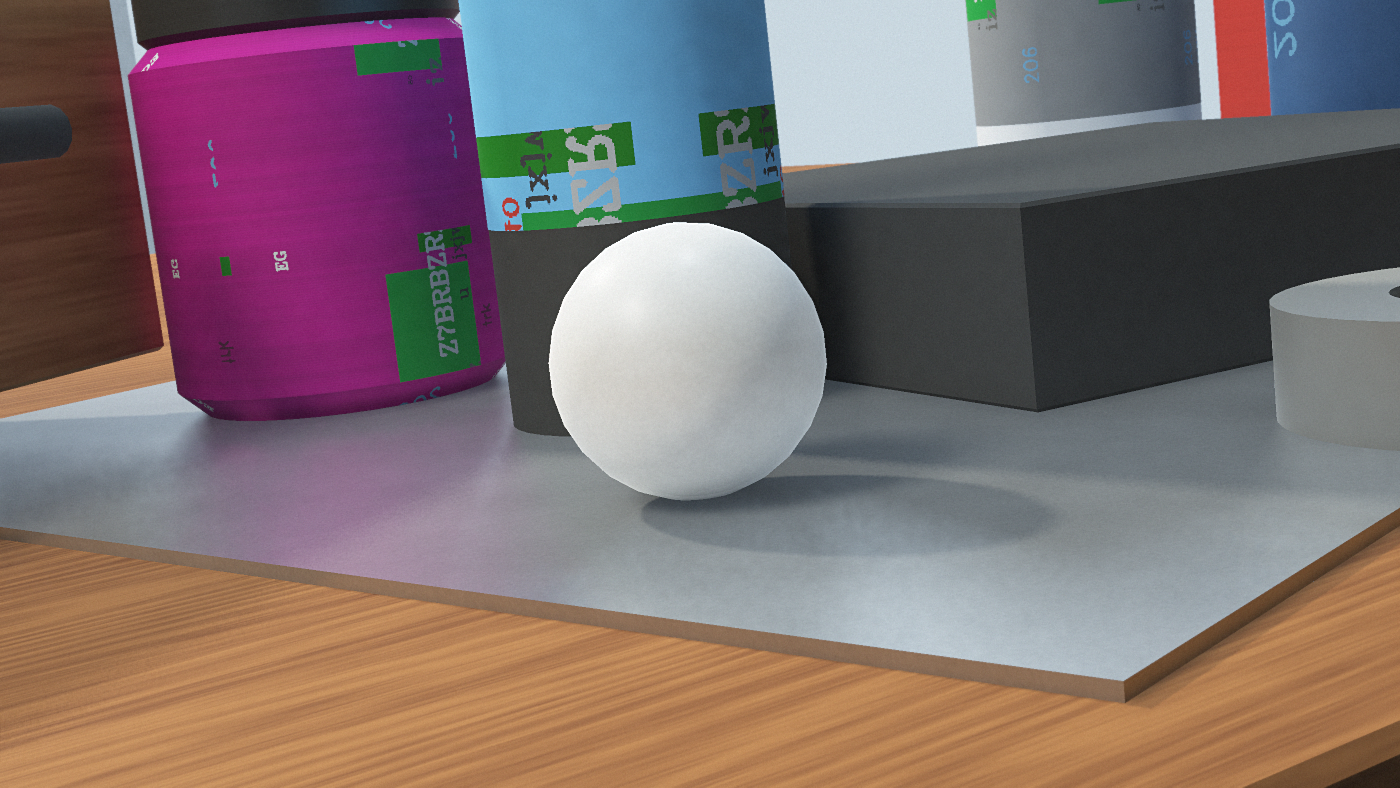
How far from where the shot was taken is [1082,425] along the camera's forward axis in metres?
0.315

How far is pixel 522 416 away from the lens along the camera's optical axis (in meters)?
0.370

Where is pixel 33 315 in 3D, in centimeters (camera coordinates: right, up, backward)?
(-14.9, 1.8, -41.8)

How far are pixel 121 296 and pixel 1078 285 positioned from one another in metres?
0.234

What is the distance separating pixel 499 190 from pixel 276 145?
0.071m

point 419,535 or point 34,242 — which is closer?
point 419,535

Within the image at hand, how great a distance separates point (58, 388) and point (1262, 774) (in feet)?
1.486

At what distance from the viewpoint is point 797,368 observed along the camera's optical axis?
276 millimetres

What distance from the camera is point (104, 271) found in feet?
1.443

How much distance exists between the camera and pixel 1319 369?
281 mm

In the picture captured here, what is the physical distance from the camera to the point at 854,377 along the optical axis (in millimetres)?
381

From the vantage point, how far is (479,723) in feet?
0.666

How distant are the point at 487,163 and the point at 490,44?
24 mm

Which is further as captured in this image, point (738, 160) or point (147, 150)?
point (147, 150)

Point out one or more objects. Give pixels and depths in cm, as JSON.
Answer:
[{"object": "box", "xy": [1088, 252], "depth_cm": 33.2}, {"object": "jar", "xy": [315, 203], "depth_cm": 40.7}]

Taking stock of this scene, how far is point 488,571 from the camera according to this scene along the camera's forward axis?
10.25 inches

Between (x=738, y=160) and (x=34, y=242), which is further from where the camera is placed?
(x=34, y=242)

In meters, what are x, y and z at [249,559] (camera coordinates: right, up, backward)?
(-0.069, -0.025, -0.285)
